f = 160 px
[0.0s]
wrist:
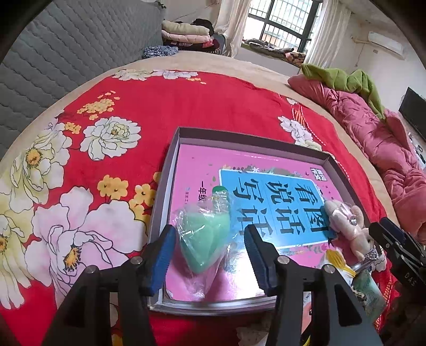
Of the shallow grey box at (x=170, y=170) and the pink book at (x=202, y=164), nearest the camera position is the shallow grey box.
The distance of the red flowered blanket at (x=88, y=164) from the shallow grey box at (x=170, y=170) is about 5 inches.
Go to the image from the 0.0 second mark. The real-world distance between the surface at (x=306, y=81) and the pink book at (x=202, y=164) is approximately 39 inches.
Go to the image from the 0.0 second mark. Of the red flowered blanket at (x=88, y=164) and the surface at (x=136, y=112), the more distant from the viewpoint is the surface at (x=136, y=112).
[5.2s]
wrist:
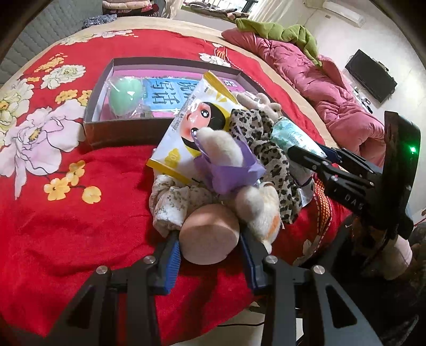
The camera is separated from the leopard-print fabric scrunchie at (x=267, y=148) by 5 inches.
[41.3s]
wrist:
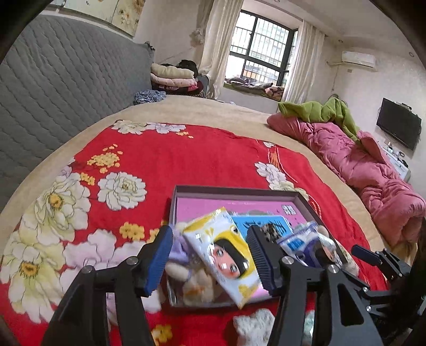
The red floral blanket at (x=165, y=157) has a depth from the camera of 17 inches.
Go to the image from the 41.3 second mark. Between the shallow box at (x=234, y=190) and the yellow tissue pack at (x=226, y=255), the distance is 7 inches.
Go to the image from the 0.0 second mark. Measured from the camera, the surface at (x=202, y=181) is 8 inches away.
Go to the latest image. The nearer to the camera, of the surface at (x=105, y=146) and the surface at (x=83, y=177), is the surface at (x=83, y=177).
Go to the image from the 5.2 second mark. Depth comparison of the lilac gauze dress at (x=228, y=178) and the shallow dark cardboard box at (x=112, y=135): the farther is the shallow dark cardboard box.
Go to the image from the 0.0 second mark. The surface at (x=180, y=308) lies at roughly 3 inches from the camera.
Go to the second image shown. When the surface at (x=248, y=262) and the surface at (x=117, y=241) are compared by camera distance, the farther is the surface at (x=117, y=241).
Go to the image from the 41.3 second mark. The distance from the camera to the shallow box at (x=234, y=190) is 14 inches.
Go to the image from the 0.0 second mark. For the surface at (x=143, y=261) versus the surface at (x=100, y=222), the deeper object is the surface at (x=100, y=222).
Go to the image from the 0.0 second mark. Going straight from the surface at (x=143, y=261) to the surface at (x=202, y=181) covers 5 inches.
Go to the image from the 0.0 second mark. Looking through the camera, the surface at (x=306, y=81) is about 28 inches away.
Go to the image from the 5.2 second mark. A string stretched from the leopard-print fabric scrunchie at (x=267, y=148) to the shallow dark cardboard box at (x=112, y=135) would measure 6 inches.
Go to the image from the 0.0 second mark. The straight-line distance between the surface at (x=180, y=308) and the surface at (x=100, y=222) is 4 inches.
